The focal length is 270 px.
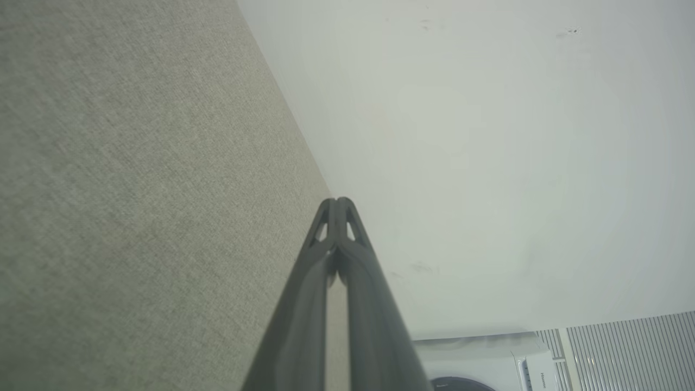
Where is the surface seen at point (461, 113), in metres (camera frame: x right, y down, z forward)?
(0.204, -0.133, 0.472)

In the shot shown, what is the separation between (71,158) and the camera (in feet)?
0.390

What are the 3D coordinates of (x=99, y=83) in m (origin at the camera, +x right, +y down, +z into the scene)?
(-0.133, -0.056, 0.135)

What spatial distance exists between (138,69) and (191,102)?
39mm

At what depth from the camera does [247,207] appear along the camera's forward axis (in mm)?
227

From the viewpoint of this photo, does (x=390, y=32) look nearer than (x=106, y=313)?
No

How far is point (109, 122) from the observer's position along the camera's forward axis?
0.137 m

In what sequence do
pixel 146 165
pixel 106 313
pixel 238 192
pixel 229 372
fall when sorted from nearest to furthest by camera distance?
1. pixel 106 313
2. pixel 146 165
3. pixel 229 372
4. pixel 238 192

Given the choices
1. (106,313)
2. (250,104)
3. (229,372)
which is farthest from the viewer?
(250,104)

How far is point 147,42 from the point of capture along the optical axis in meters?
0.167

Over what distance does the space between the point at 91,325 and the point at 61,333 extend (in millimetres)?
12

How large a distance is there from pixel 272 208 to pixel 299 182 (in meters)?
0.076

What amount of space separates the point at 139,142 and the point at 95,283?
7.8 cm

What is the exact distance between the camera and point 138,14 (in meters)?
0.164

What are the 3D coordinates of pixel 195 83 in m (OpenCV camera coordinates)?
(-0.116, -0.080, 0.199)

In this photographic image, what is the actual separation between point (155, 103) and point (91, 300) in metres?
0.116

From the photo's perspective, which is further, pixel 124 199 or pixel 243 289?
pixel 243 289

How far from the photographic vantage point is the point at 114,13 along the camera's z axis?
0.148 meters

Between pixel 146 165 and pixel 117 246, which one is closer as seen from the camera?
pixel 117 246

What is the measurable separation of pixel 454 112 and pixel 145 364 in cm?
50.5

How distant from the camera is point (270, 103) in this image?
0.994 feet

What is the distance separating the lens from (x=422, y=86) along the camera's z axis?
452 millimetres

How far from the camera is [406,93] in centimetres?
46.2
